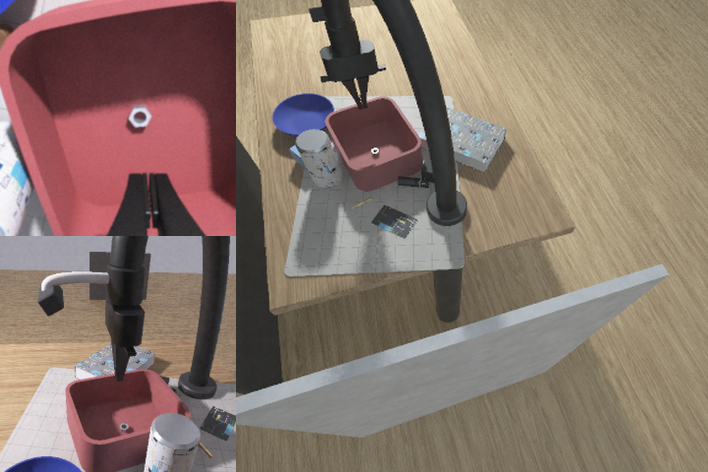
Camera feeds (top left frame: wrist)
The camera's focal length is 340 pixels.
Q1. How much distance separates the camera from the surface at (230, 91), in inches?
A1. It's 10.7 inches away.

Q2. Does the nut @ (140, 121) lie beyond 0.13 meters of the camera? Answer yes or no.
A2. Yes

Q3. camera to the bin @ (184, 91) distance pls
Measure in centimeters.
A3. 27.2 centimeters, roughly.

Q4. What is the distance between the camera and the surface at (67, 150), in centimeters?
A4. Depth: 29.6 centimeters.

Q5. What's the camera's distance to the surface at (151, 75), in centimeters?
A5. Close to 26.7 centimeters.

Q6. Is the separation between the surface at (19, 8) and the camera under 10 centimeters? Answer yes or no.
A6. No

